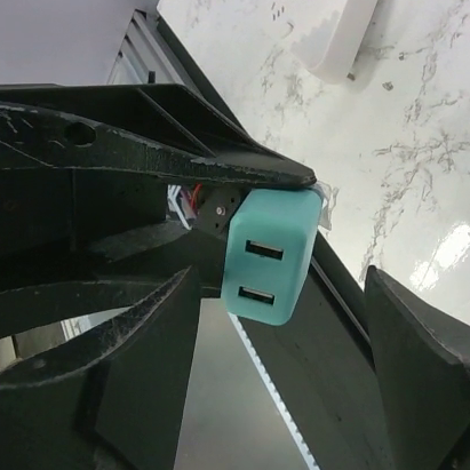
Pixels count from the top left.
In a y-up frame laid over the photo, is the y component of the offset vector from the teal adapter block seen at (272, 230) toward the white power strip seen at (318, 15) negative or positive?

positive

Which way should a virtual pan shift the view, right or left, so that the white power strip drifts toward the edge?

left

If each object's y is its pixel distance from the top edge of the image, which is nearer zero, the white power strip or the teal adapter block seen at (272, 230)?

the white power strip

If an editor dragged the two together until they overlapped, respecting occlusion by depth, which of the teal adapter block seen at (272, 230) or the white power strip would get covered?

the white power strip

